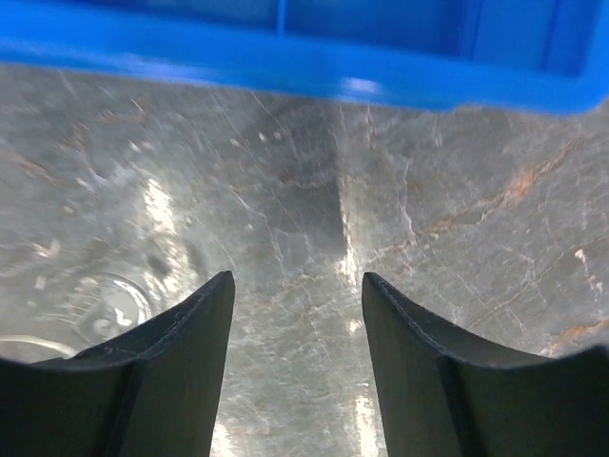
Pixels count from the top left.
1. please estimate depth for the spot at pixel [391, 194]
189 millimeters.
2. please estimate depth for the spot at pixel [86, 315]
196 millimeters.
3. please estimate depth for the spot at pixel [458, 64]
94 millimeters.
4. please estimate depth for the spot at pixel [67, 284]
191 millimeters.
